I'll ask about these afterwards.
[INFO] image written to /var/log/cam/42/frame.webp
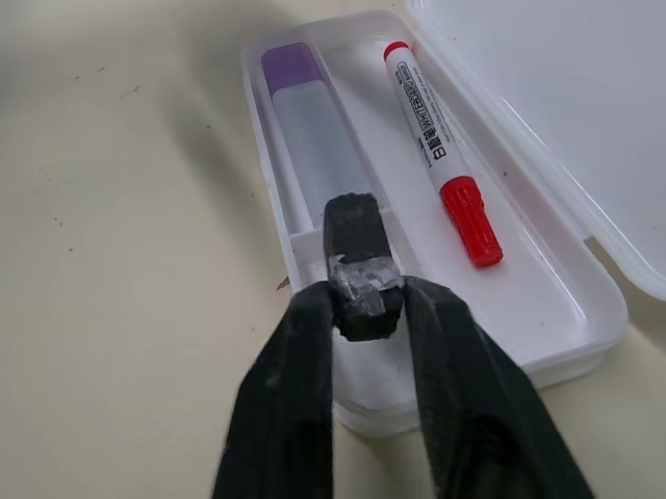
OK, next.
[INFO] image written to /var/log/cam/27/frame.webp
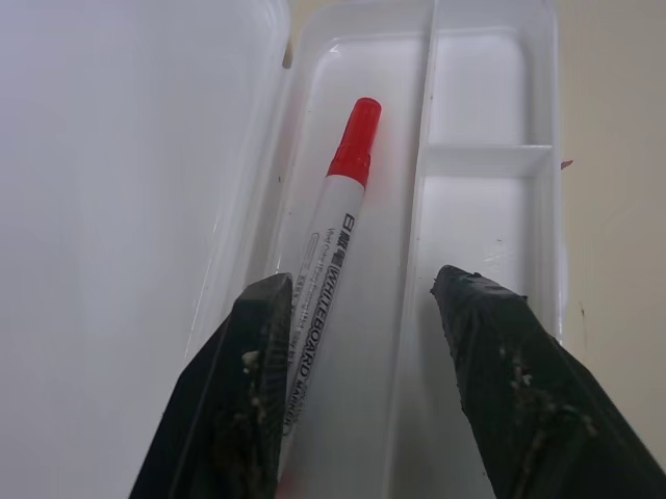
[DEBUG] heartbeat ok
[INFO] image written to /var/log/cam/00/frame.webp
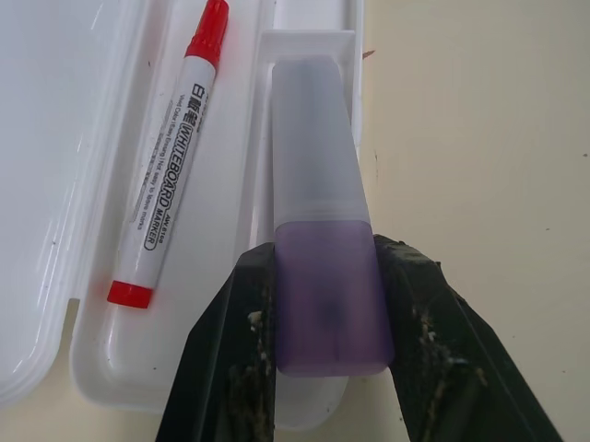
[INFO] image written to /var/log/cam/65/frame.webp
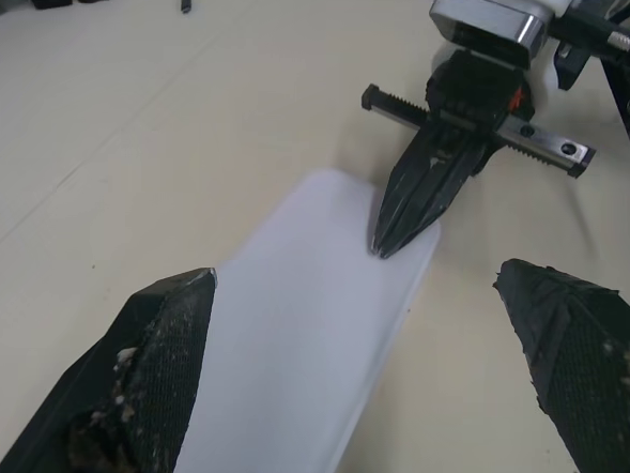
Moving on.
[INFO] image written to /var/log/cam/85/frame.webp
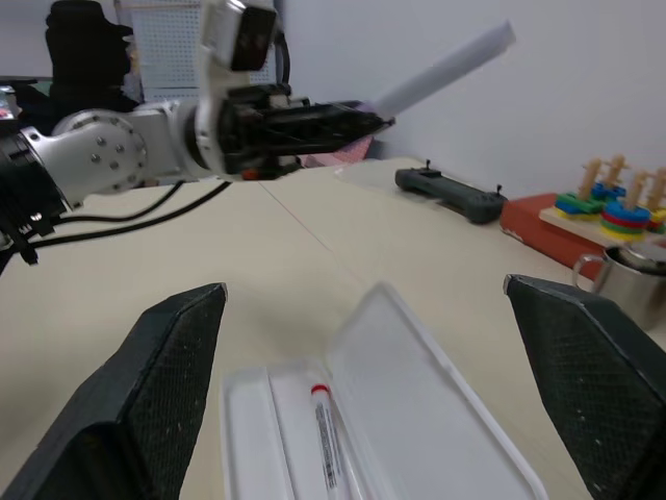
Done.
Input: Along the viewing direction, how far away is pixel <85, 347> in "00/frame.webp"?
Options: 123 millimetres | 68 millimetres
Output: 123 millimetres
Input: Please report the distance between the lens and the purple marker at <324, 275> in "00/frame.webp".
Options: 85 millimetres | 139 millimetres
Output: 85 millimetres
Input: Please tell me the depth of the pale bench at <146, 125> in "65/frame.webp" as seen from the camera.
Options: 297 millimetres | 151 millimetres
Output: 297 millimetres
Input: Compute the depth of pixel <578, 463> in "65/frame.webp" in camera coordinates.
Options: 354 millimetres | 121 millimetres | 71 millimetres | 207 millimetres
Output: 71 millimetres
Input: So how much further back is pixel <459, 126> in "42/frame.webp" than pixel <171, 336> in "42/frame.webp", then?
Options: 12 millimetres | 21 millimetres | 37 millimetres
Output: 37 millimetres
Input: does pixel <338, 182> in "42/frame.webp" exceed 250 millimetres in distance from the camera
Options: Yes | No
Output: No
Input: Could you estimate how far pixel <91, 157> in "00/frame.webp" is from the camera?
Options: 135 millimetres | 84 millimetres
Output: 135 millimetres
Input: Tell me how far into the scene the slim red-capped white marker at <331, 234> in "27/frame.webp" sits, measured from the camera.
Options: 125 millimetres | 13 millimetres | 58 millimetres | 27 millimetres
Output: 125 millimetres
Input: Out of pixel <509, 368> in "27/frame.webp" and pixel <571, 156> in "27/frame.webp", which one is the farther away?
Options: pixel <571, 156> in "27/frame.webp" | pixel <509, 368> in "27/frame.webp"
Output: pixel <571, 156> in "27/frame.webp"
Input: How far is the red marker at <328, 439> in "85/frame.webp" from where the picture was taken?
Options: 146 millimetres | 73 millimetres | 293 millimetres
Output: 293 millimetres
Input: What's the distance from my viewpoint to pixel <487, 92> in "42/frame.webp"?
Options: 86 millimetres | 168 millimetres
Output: 168 millimetres
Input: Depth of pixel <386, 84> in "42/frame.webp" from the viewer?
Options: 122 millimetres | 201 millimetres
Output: 201 millimetres
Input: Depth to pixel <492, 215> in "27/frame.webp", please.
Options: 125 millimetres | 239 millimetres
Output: 125 millimetres
